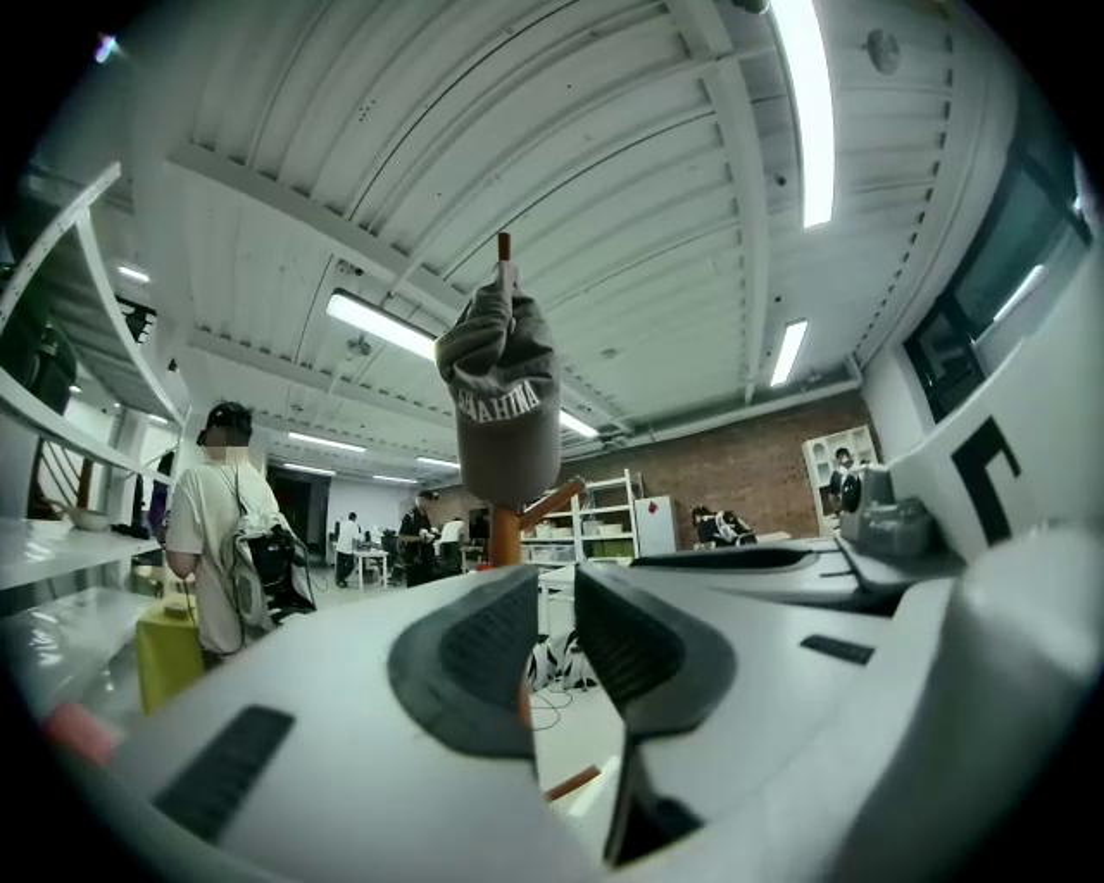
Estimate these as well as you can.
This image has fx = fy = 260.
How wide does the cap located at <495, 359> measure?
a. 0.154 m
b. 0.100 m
b. 0.100 m
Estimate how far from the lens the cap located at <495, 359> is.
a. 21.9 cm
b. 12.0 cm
a. 21.9 cm
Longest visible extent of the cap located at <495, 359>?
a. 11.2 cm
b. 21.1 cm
b. 21.1 cm
